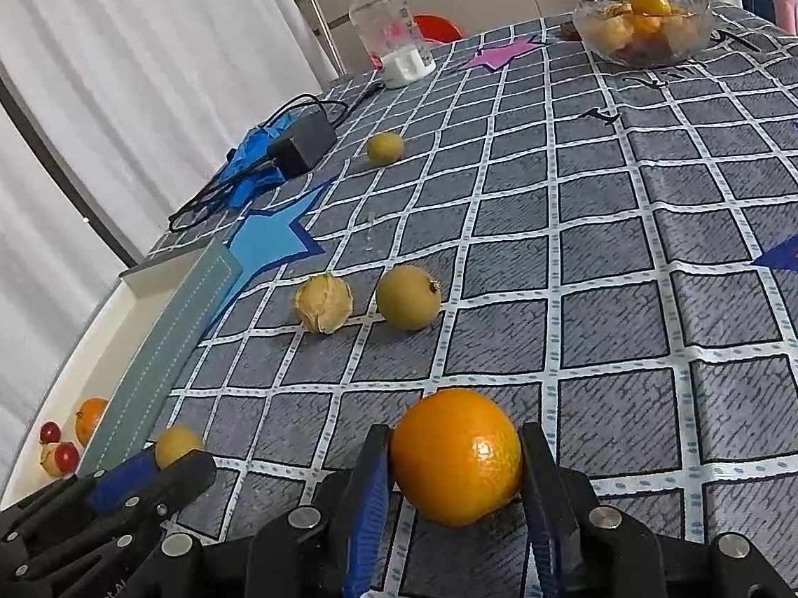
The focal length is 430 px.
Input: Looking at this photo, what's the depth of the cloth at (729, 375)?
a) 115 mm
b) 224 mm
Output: a
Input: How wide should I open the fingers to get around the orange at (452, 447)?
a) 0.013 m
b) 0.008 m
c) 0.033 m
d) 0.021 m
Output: c
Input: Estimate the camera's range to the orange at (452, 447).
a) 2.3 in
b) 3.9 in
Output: b
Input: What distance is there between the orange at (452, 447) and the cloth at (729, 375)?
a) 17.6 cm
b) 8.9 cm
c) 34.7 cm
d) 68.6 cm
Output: b
